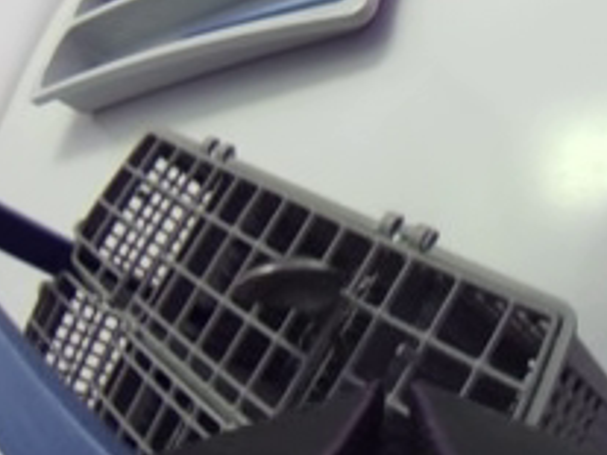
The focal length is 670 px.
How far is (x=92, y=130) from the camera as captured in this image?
1.967 feet

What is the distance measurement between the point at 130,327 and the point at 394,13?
10.99 inches

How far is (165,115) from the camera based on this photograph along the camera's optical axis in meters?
0.53

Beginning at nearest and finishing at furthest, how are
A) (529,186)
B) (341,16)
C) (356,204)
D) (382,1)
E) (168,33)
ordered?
(529,186), (356,204), (341,16), (382,1), (168,33)

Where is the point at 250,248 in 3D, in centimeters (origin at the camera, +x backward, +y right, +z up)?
(-22.9, -1.8, -0.7)

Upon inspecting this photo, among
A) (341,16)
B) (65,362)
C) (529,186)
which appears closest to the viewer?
(65,362)

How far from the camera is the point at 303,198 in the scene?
0.717 ft

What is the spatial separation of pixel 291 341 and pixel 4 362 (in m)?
0.10

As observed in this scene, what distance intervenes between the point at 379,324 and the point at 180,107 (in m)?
0.38

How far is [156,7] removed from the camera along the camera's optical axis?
0.55m

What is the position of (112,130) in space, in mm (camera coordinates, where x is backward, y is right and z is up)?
(-575, -172, 85)

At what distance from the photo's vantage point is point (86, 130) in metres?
0.61

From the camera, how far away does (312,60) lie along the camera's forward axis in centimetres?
44.7

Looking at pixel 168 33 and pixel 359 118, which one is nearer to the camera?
pixel 359 118

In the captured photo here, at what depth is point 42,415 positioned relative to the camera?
0.10 m

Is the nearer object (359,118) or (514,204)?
(514,204)

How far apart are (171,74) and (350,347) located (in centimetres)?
38.1

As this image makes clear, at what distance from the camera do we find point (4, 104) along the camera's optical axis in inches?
31.46

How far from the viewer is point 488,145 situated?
1.087 ft

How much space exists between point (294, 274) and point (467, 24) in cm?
25.8

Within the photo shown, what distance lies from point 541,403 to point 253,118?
1.121ft

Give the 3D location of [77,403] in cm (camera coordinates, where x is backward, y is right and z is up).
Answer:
(-10.6, -3.9, -2.9)
